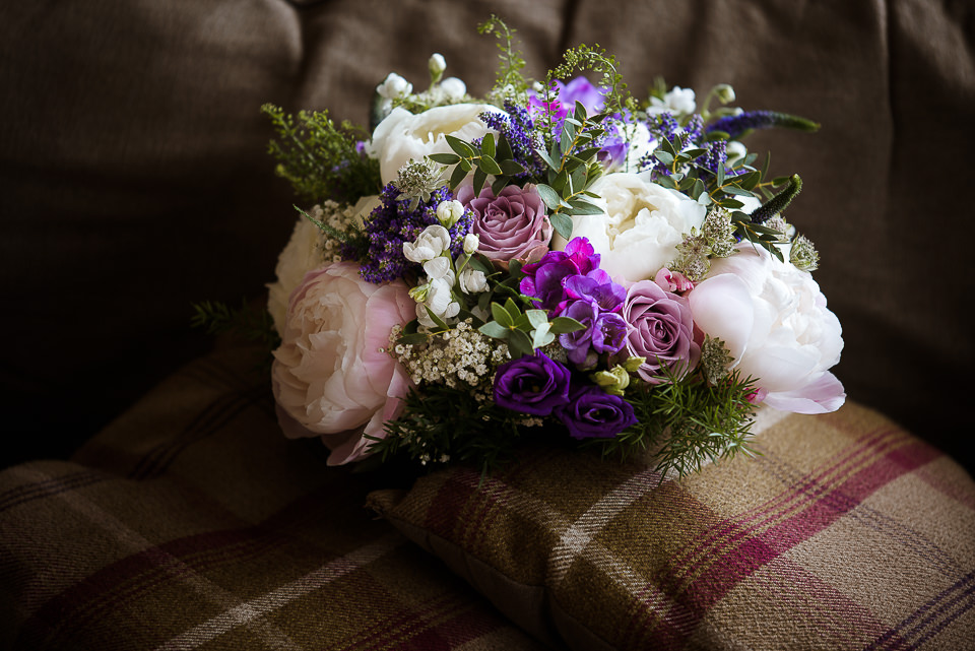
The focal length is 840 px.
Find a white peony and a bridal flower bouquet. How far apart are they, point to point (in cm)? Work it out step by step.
White peony: pixel (773, 328), depth ≈ 42.2 cm
Bridal flower bouquet: pixel (544, 270), depth ≈ 41.9 cm
Gap across the image ≈ 11.9 cm
Depth gap = 42.2 − 41.9 = 0.3 cm
Straight-line distance = √(gap across the image² + depth gap²) = √(11.9² + 0.3²) = 11.9 cm
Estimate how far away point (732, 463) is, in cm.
49.1
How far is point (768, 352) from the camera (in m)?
0.42
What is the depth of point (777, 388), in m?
0.43
